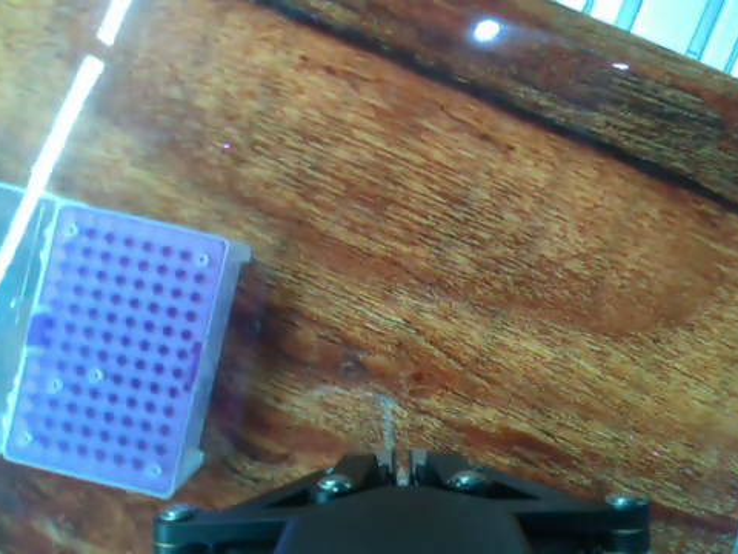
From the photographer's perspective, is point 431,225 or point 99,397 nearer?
point 99,397

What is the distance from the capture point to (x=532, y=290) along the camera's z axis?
358 millimetres

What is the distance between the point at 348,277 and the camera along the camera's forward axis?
14.47 inches

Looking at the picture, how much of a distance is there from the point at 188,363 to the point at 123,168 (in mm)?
120

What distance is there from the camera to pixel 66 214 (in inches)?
13.12

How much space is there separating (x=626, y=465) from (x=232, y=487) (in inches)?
8.10

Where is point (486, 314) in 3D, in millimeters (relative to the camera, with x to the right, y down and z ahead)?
(62, 20, 361)

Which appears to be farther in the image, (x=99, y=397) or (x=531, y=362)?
(x=531, y=362)

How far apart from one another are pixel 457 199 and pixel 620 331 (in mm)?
109

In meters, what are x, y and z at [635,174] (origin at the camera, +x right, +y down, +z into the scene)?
(0.139, -0.053, 0.353)

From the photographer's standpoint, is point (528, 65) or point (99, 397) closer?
point (99, 397)

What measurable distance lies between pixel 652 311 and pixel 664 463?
79mm

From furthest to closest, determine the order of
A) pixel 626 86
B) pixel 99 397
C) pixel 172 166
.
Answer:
pixel 172 166 → pixel 626 86 → pixel 99 397

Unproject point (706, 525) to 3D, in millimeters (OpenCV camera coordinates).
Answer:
(174, 128, 350)

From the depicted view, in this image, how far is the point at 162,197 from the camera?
377 millimetres

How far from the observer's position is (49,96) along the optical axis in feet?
1.257

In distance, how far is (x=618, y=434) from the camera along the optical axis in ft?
1.163

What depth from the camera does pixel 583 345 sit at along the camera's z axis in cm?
35.6

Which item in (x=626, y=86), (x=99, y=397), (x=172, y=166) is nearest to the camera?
(x=99, y=397)

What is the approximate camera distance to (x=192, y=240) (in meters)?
0.329

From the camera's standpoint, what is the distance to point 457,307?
0.362 meters

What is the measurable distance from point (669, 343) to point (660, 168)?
91 mm

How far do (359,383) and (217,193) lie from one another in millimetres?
126
